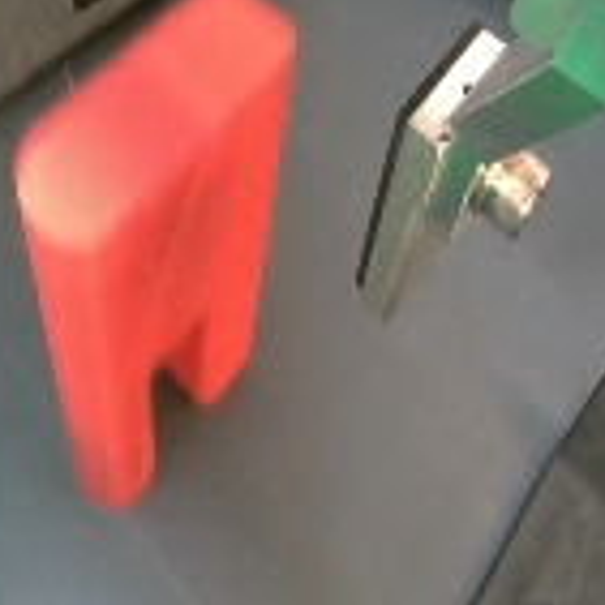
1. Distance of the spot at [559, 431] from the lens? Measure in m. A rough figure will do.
0.23
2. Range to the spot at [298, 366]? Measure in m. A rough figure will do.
0.22
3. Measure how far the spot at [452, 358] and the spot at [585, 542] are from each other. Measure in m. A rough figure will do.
0.05
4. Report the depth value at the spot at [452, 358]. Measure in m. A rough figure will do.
0.24
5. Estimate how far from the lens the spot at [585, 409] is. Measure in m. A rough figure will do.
0.21
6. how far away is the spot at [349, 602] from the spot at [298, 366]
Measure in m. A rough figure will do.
0.06
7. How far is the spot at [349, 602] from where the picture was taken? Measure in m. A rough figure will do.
0.20
